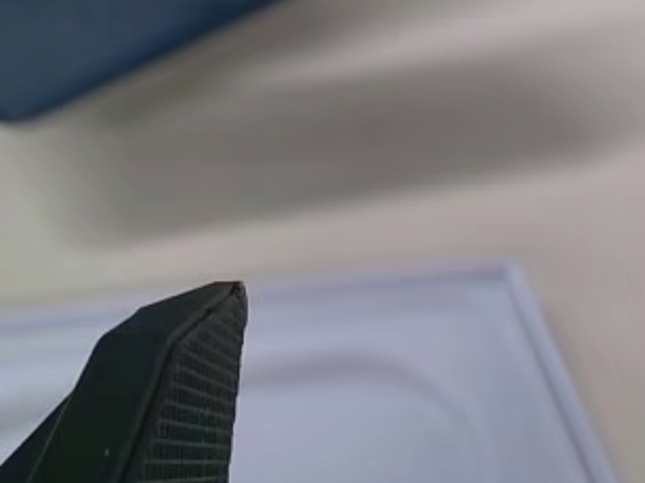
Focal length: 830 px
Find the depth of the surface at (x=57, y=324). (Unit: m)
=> 0.206 metres
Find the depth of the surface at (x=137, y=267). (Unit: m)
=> 0.219 metres
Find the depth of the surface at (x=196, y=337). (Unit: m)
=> 0.082 metres
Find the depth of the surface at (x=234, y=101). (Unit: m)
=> 0.265 metres
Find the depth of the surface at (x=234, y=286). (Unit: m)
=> 0.097 metres
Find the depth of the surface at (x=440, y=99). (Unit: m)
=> 0.273 metres
